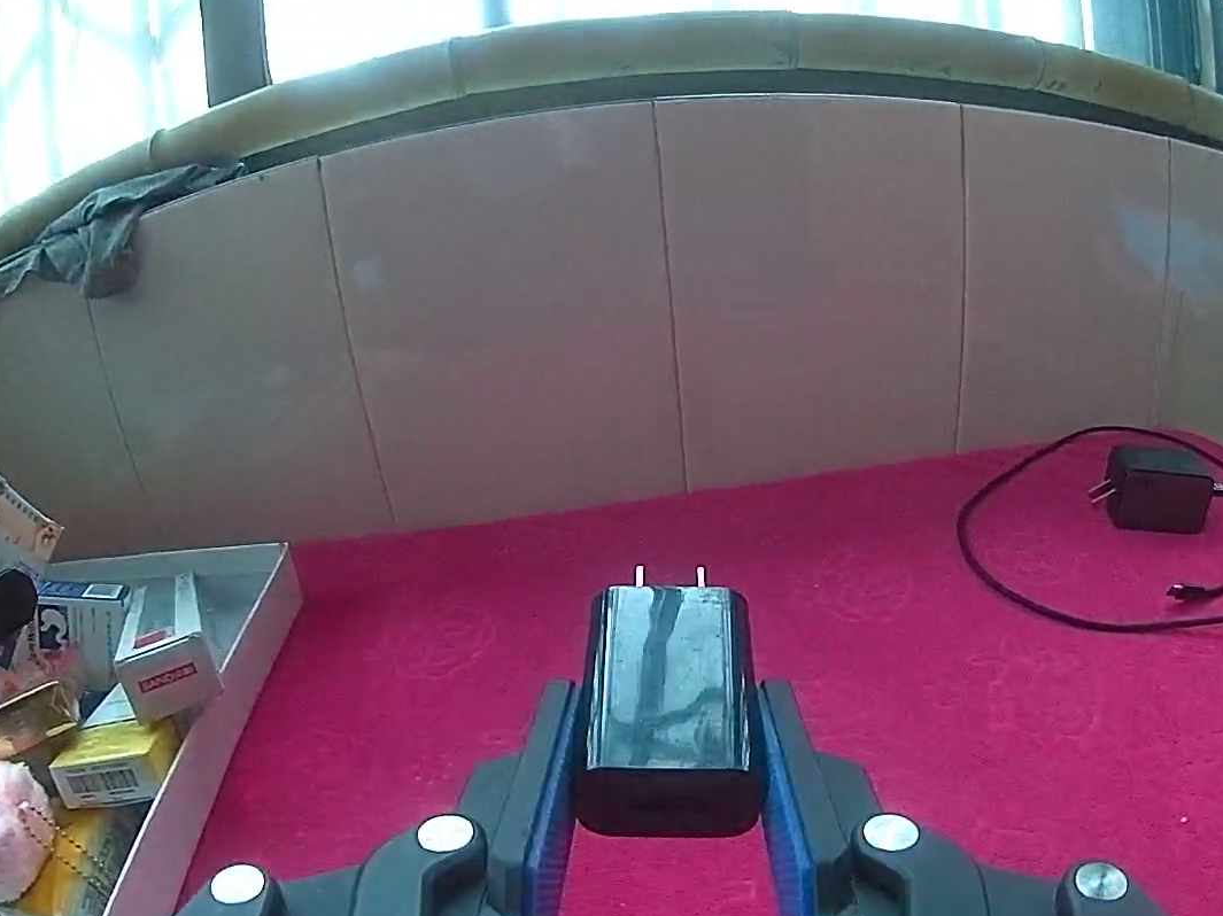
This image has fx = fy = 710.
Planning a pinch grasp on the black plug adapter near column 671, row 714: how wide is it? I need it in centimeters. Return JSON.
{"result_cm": 2.7}

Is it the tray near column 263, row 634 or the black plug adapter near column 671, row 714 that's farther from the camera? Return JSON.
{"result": "tray"}

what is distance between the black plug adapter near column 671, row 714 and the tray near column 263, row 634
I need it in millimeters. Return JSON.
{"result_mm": 303}

